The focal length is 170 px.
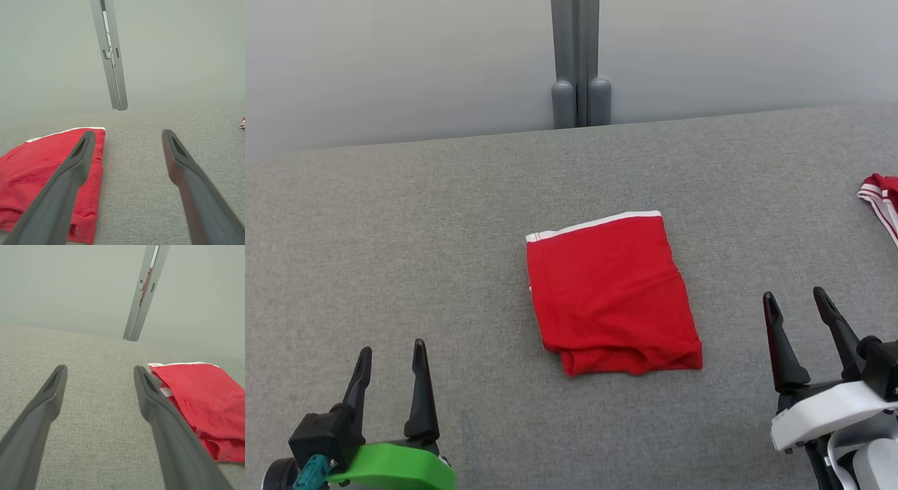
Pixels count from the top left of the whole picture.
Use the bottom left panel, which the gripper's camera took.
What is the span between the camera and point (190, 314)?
769mm

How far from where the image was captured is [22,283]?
0.594 m

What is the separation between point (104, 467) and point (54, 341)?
0.287 metres

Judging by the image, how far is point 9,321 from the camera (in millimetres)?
666

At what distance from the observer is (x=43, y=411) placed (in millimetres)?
69

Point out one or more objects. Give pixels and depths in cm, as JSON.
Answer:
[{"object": "garment", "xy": [217, 408], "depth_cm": 23.0}]

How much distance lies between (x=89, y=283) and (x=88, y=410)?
57.0 centimetres

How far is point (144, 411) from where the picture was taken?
0.087 metres

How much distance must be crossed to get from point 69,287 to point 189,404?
0.622 m

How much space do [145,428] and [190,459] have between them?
17.9 centimetres

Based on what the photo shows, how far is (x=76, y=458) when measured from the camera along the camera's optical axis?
0.179 m

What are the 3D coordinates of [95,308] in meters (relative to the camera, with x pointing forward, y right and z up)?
(0.694, -0.112, 0.254)

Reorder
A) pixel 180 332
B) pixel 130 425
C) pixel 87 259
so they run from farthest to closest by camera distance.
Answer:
pixel 180 332, pixel 87 259, pixel 130 425

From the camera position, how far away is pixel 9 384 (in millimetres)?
228

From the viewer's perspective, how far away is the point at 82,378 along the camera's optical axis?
0.916 ft

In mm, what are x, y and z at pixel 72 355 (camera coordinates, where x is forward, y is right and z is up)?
(329, -102, 25)

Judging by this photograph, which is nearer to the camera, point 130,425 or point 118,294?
point 130,425

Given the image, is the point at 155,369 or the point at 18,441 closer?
the point at 18,441
